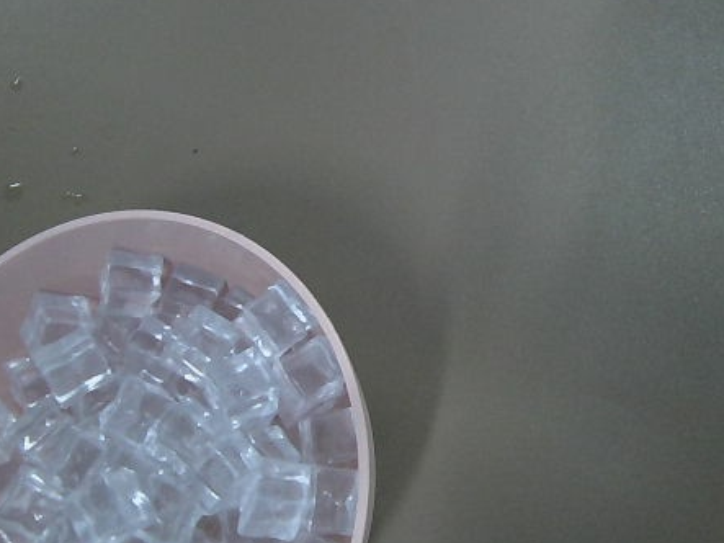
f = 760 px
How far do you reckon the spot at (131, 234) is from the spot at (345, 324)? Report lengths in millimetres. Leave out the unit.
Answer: 108
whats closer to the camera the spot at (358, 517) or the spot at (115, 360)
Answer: spot at (358, 517)
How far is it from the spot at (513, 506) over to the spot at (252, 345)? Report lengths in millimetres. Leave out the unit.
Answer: 131
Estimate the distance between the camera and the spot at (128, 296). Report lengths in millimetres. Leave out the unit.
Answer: 328
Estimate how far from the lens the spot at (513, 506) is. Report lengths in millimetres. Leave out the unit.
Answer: 323
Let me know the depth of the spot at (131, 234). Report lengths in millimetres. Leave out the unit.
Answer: 313
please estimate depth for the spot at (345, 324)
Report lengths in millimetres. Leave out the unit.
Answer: 365
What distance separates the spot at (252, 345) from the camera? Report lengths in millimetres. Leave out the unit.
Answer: 306
